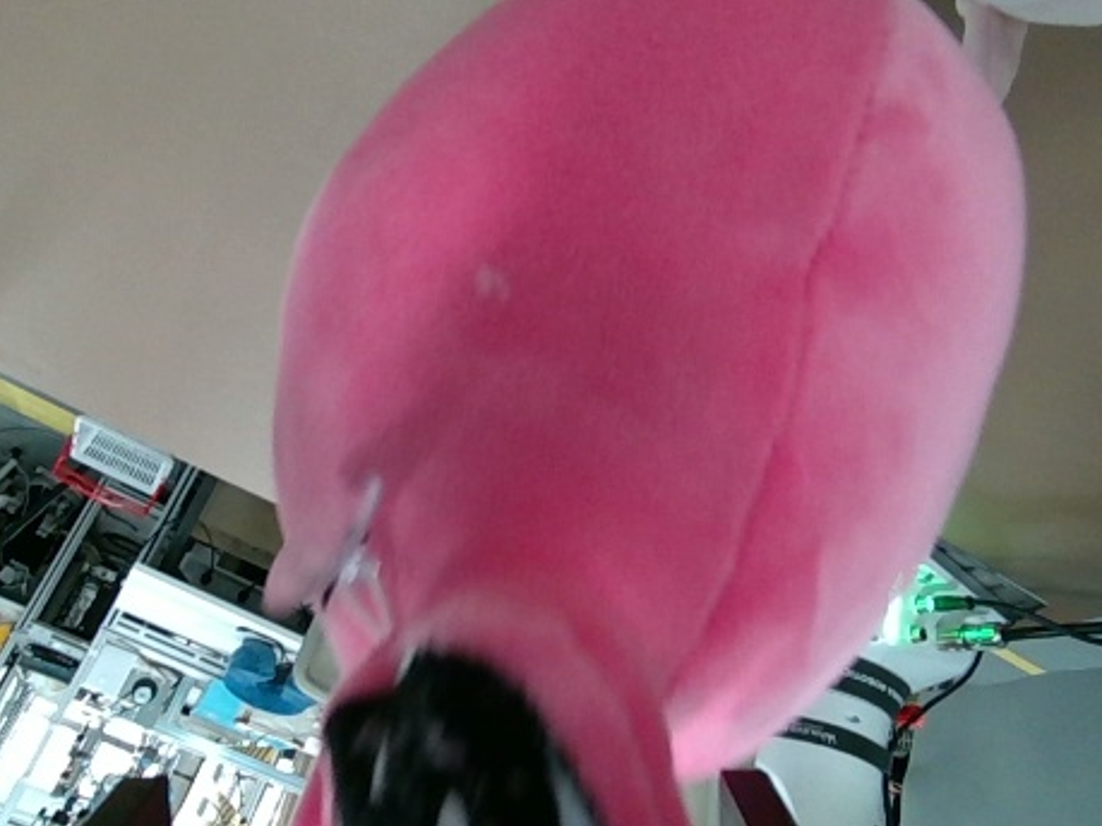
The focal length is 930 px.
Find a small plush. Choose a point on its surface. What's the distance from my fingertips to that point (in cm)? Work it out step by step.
Where the fingertips would meet: pixel (448, 788), depth ≈ 16.4 cm
Small plush: pixel (651, 303), depth ≈ 18.4 cm
Forward = object depth - fingertip depth = 18.4 - 16.4 = 2.0 cm
Right of the fingertips ≈ 3.9 cm
Down from the fingertips ≈ -8.9 cm
Distance = √(forward² + right² + down²) = √(2.0² + 3.9² + (-8.9)²) = 9.9 cm
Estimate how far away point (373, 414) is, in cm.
19.5
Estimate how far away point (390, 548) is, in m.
0.19
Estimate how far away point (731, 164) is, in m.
0.19
